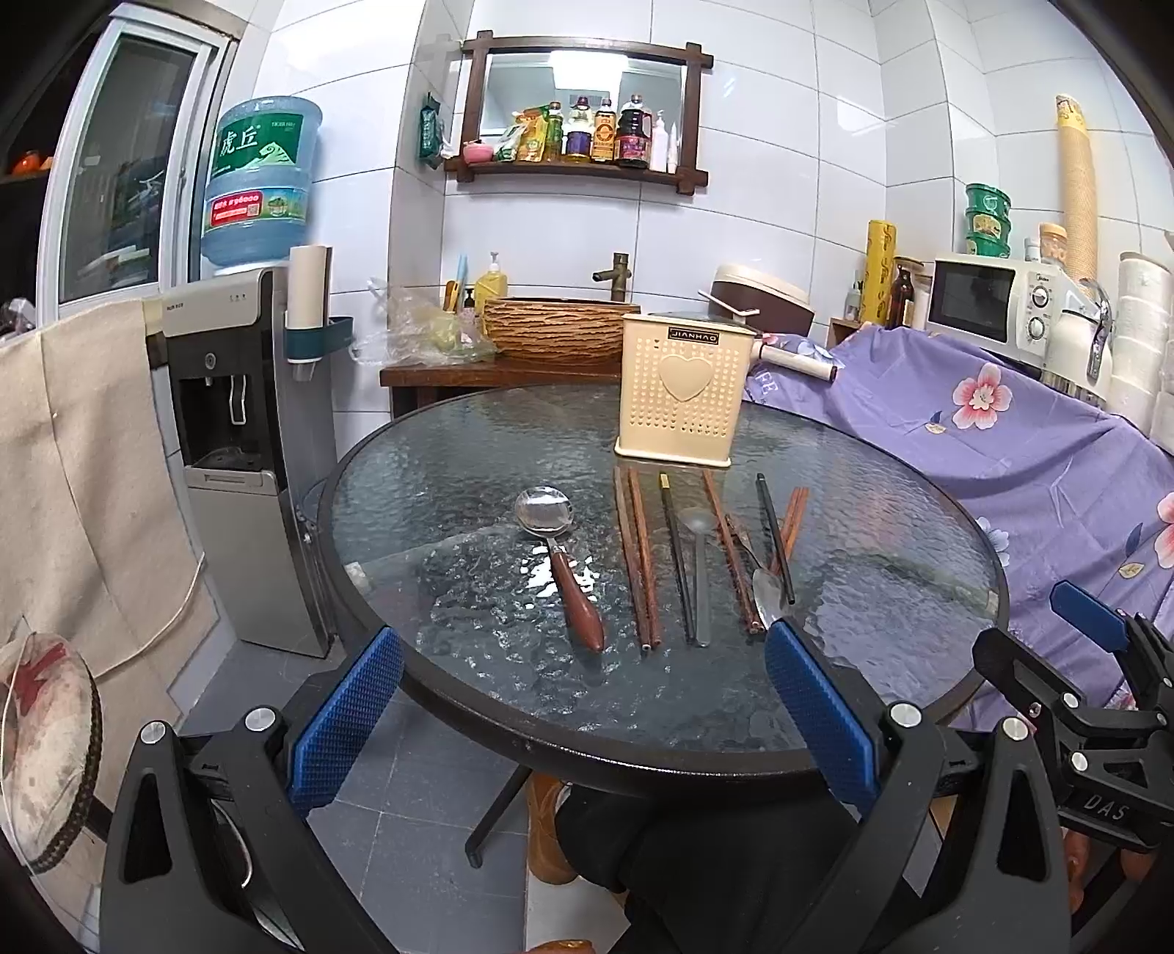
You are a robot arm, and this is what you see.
Prompt: Do you know how wide the cream utensil holder is? Answer in cm. Leave out the unit.
Response: 13.0

Prompt: Which has the larger distance to the camera, the black chopstick @ (764, 492) or the steel spoon @ (544, 511)?
Response: black chopstick

Prompt: If I drew a straight line from the steel spoon @ (544, 511) to the black chopstick @ (764, 492), how long would it be? Answer in cm. Leave out the unit.
Response: 23.4

Prompt: What's the z-distance of the cream utensil holder from the camera? Answer in cm. Leave out the unit.
Response: 45.9

